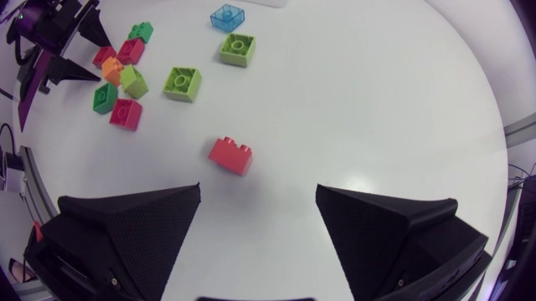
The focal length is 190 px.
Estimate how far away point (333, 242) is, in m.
0.081
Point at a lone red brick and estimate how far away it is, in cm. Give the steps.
Pixel: (230, 156)
Edge pixels: (213, 146), (250, 164)
Size in pixels = √((250 - 213)² + (164 - 146)²) = 41 px
Actual size ≈ 3.4 cm
Distance from the camera = focal length × actual size / size in pixels = 190 × 3.4 / 41 = 15.8 cm
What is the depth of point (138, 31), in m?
0.204
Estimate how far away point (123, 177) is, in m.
0.179
